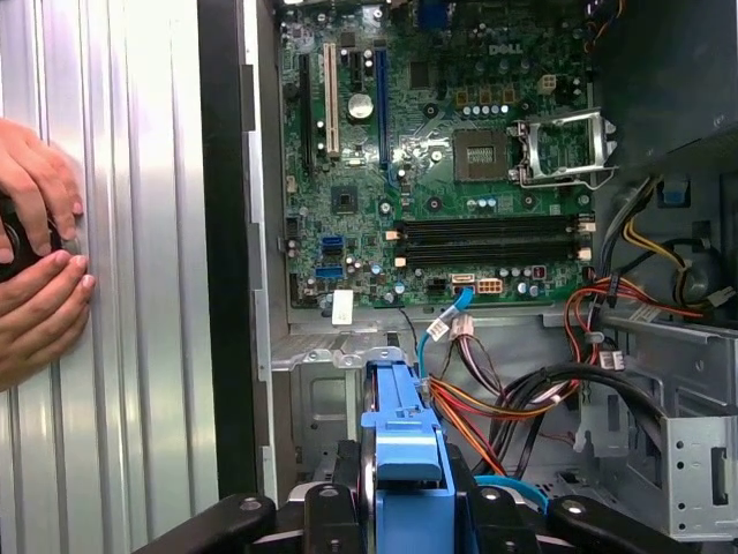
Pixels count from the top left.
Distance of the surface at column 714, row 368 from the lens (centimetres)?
23 cm
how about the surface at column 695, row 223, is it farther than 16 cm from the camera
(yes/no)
yes
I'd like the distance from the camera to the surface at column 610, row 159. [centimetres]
34 cm
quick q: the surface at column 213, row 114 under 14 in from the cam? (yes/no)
yes
